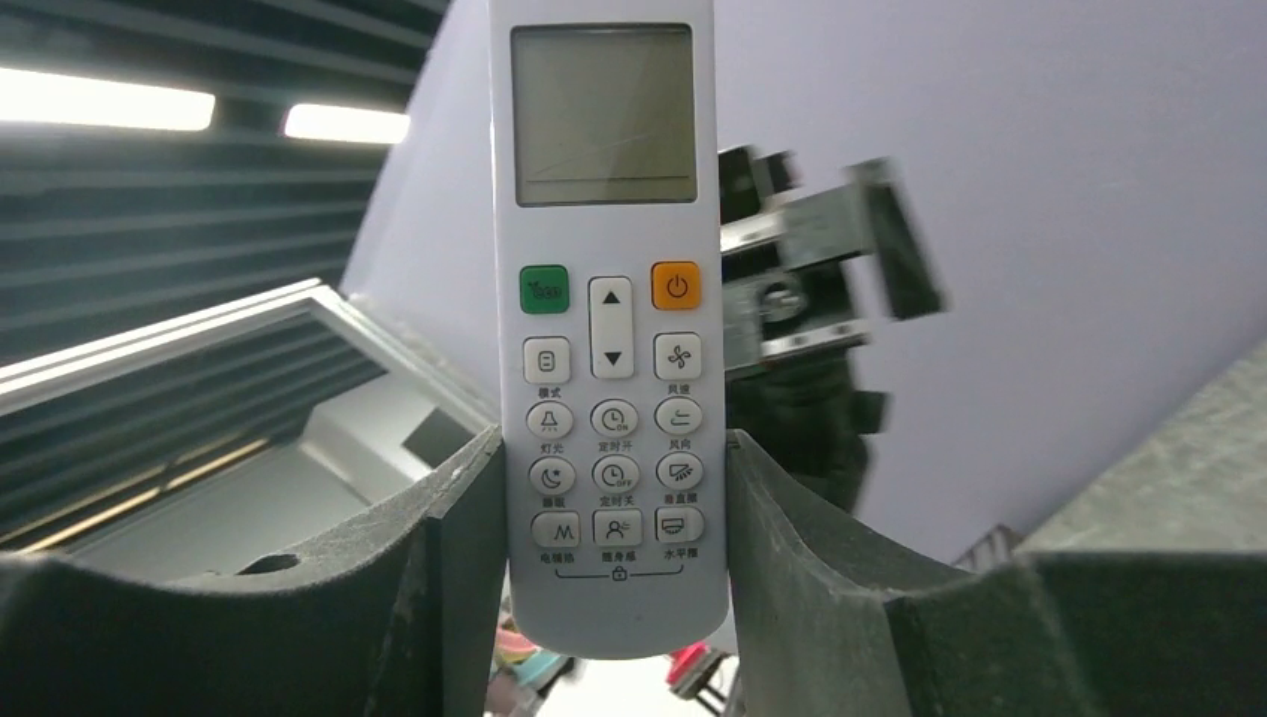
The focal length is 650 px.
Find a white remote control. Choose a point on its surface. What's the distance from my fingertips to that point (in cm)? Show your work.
Where the fingertips would meet: pixel (620, 437), depth: about 14.9 cm
White remote control: pixel (604, 115), depth: about 12.5 cm
Forward = object depth - fingertip depth = 12.5 - 14.9 = -2.4 cm
Right of the fingertips: about -0.2 cm
Down from the fingertips: about -6.5 cm
Total distance = sqrt(forward^2 + right^2 + down^2) = sqrt((-2.4)^2 + (-0.2)^2 + (-6.5)^2) = 6.9 cm
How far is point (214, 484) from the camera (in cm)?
350.3
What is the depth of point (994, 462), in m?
0.71
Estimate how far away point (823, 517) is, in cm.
8.9
